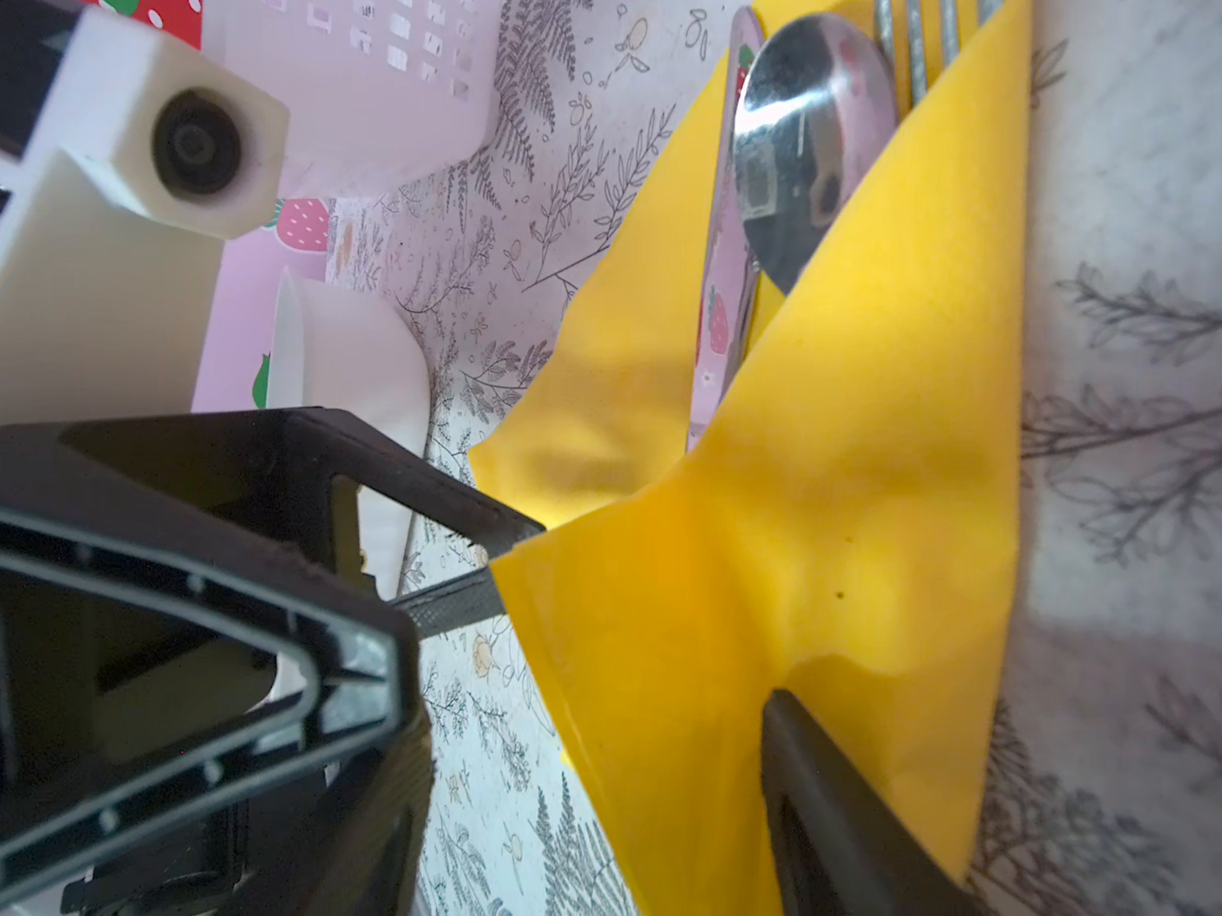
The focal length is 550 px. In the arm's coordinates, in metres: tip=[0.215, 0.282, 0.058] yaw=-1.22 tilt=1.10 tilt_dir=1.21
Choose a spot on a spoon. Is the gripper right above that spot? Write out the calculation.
Spoon: pixel (815, 109)
Where the gripper would land: (589, 726)
Error right in the image ≈ 0.033 m
Error up in the image ≈ 0.100 m
Image right, in the arm's axes = (cos(yaw), sin(yaw)) = (cos(-1.22), sin(-1.22)) = (0.344, -0.939)
Image up, in the arm's axes = (-sin(yaw), cos(yaw)) = (0.939, 0.344)
Move = error right · image right + error up · image up = 0.033 · (0.344, -0.939) + 0.100 · (0.939, 0.344) = (0.105, 0.003) m
Target = tip + move = (0.215, 0.282) + (0.105, 0.003) = (0.320, 0.285) m
Distance to move = √(0.105² + 0.003²) = 0.105 m
Lined up (within 0.02 m)? 0.105 ≥ 0.02, so no
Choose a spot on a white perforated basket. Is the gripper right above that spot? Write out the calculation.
White perforated basket: pixel (355, 20)
Where the gripper would land: (589, 726)
Error right in the image ≈ -0.103 m
Error up in the image ≈ 0.190 m
Image right, in the arm's axes = (cos(yaw), sin(yaw)) = (cos(-1.22), sin(-1.22)) = (0.344, -0.939)
Image up, in the arm's axes = (-sin(yaw), cos(yaw)) = (0.939, 0.344)
Move = error right · image right + error up · image up = -0.103 · (0.344, -0.939) + 0.190 · (0.939, 0.344) = (0.143, 0.162) m
Target = tip + move = (0.215, 0.282) + (0.143, 0.162) = (0.358, 0.444) m
Distance to move = √(0.143² + 0.162²) = 0.216 m
Lined up (within 0.02 m)? 0.216 ≥ 0.02, so no
